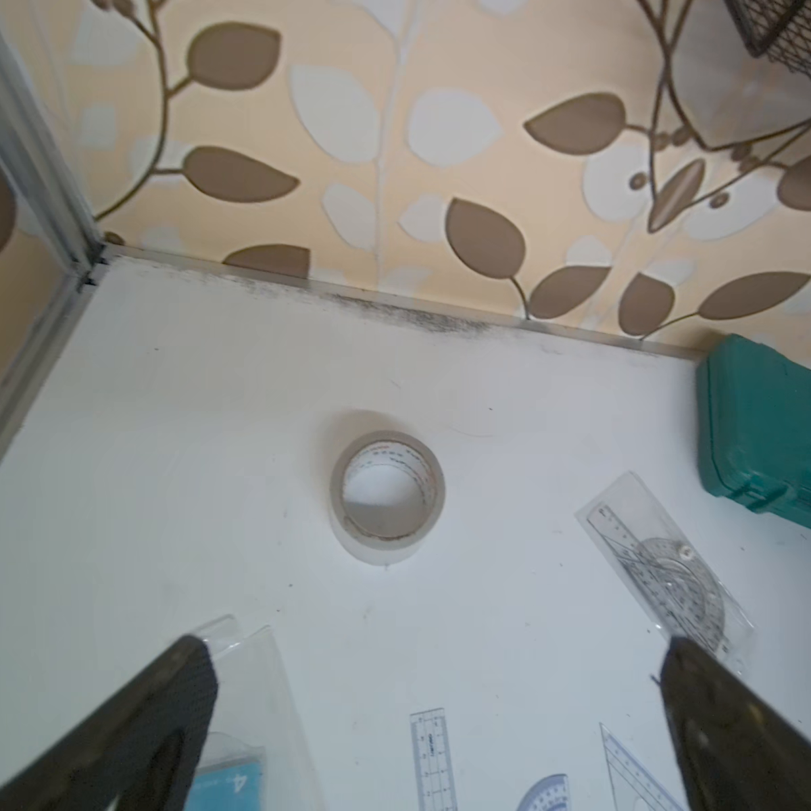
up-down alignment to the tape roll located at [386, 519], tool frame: 7.1 inches down
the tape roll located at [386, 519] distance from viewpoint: 15.9 inches
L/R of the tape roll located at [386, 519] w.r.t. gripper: left
